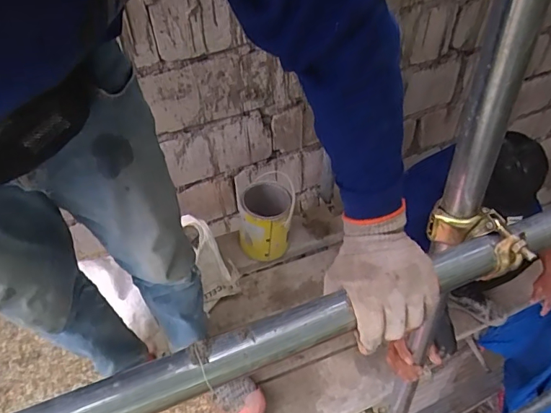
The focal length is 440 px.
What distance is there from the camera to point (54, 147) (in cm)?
50.2

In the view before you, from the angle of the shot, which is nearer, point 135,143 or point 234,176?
point 135,143

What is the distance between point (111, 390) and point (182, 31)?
0.96m

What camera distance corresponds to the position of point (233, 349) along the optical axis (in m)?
0.43

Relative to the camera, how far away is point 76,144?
0.55 metres

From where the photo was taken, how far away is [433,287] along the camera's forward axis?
476 millimetres

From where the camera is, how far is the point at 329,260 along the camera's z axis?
4.620 ft

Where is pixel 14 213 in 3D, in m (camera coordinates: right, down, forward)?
(-0.351, 0.009, 0.591)

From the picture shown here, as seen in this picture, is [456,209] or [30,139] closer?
[30,139]

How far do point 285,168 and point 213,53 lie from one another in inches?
21.19

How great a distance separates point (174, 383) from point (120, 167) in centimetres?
31.0

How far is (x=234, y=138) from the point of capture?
56.93 inches

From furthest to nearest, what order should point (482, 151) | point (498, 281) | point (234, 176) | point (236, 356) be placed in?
point (498, 281) > point (234, 176) > point (482, 151) > point (236, 356)

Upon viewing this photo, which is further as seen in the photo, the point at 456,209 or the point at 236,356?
the point at 456,209

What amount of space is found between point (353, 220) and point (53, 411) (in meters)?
0.34

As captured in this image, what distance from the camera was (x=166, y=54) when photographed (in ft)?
3.81

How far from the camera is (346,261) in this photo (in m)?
0.50

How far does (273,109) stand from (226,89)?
0.603ft

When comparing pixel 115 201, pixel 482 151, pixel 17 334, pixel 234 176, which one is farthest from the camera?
pixel 234 176

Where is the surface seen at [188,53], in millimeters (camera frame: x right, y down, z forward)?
(-234, -410, 1186)

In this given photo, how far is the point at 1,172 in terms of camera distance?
48.3 centimetres

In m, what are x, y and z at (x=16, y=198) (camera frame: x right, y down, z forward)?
(-0.341, -0.011, 0.581)

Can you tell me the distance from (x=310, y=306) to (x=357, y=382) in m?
0.76
